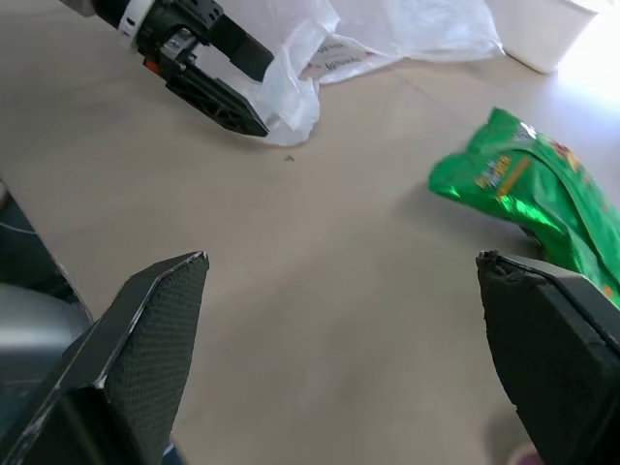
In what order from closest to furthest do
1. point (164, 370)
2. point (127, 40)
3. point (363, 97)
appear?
point (164, 370) → point (127, 40) → point (363, 97)

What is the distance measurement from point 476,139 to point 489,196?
0.08 meters

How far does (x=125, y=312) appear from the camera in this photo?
66mm

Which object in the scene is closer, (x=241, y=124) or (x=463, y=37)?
(x=241, y=124)

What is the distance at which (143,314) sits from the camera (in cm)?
6.6

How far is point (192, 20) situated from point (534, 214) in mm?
254

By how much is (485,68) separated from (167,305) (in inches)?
21.14

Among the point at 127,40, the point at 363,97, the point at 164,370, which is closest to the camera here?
the point at 164,370

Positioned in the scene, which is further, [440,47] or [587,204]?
[440,47]

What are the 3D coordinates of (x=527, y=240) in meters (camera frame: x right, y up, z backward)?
(0.177, -0.007, -0.302)

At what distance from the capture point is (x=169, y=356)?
0.07m

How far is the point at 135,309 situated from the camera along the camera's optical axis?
66mm

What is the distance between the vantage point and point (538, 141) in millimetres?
274

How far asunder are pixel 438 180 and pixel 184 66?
0.599 feet

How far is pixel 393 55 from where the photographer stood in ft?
1.38

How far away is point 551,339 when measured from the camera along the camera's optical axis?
6.7 centimetres

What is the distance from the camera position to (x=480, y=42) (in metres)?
0.41

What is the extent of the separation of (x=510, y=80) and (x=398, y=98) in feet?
0.63

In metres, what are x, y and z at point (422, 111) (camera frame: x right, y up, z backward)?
(0.120, 0.123, -0.390)

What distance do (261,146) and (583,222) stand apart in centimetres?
23.5

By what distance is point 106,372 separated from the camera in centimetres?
5.5

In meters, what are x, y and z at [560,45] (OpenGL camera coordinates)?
(0.327, 0.240, -0.484)
